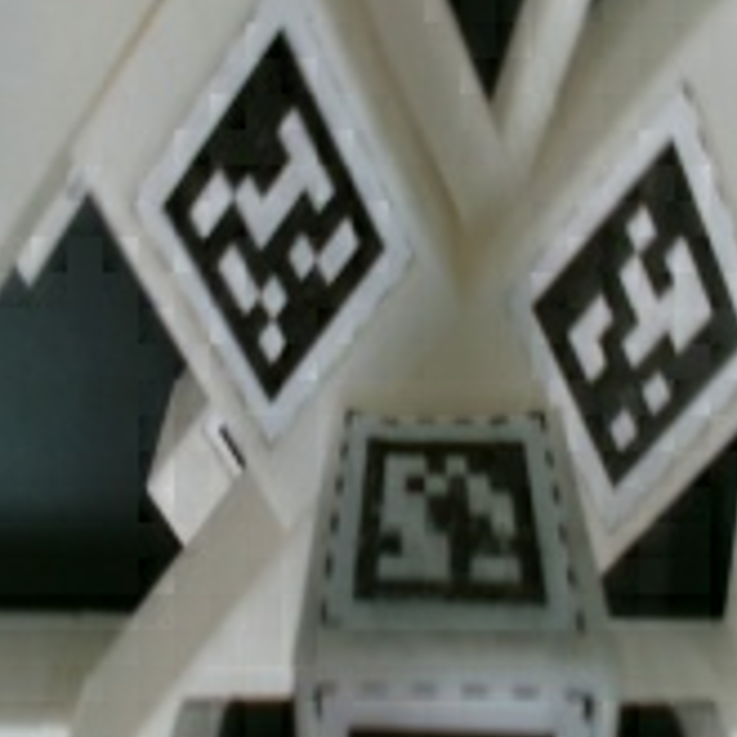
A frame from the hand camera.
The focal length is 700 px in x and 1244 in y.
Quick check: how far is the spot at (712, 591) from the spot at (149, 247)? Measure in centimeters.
19.8cm
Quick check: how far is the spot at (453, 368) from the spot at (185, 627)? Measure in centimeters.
5.2cm
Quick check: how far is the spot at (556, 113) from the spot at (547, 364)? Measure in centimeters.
1.9cm
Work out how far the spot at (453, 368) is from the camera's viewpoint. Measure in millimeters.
94mm
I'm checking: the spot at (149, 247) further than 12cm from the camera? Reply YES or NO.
NO
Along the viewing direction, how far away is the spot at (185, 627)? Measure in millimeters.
116mm
